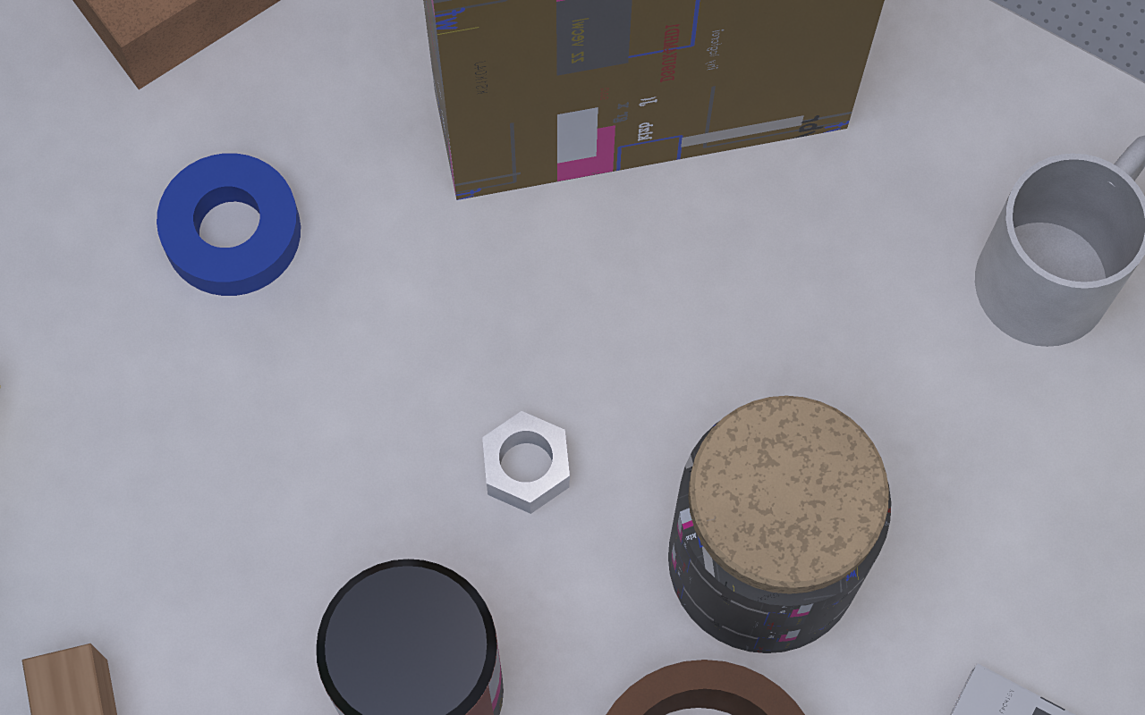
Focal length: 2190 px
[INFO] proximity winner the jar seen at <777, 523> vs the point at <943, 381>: the jar seen at <777, 523>
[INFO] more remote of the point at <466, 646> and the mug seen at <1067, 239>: the mug seen at <1067, 239>
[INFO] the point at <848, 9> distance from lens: 962 millimetres
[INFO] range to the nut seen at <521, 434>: 1020 millimetres
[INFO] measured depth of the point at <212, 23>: 1084 millimetres
